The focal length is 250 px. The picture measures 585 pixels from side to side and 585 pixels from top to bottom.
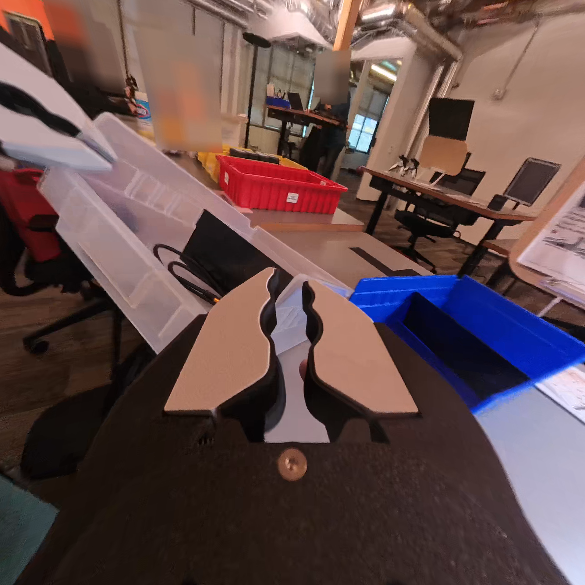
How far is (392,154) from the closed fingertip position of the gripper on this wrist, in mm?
5854

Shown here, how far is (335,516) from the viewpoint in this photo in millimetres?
43

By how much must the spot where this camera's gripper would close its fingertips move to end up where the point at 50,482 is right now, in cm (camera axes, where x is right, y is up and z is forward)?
(-25.8, -21.1, 11.7)

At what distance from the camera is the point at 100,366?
3.488 feet

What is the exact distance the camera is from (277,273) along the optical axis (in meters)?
0.130

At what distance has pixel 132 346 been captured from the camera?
1.166 m

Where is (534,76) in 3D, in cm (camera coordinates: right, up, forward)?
(328.4, 292.9, 333.0)

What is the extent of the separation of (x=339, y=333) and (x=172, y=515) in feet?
0.208

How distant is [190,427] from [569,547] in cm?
39.8

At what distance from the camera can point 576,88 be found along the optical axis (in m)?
3.036

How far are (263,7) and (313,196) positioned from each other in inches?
255.45

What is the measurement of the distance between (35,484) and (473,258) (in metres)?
2.350

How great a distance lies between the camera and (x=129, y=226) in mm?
248

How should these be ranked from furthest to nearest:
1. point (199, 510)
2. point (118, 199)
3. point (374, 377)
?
1. point (118, 199)
2. point (374, 377)
3. point (199, 510)

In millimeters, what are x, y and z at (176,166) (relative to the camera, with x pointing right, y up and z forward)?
(-116, 127, 247)

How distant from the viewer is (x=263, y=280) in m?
0.117

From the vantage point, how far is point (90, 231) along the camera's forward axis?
163 mm

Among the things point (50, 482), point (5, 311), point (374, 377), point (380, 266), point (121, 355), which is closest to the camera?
point (374, 377)

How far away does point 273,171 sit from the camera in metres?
0.987

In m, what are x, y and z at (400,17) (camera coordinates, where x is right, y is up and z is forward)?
(1.396, 3.554, 3.172)

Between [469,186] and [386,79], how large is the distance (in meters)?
4.056

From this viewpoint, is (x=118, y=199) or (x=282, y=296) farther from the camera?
(x=118, y=199)

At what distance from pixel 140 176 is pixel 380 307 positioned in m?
0.378

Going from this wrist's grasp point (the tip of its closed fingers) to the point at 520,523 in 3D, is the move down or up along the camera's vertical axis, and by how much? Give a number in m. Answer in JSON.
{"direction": "down", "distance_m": 0.051}

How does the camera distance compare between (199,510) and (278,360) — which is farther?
(278,360)

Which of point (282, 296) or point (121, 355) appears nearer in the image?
point (282, 296)

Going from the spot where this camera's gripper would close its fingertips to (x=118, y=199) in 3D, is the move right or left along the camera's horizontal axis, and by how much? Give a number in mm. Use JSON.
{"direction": "left", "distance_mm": 161}
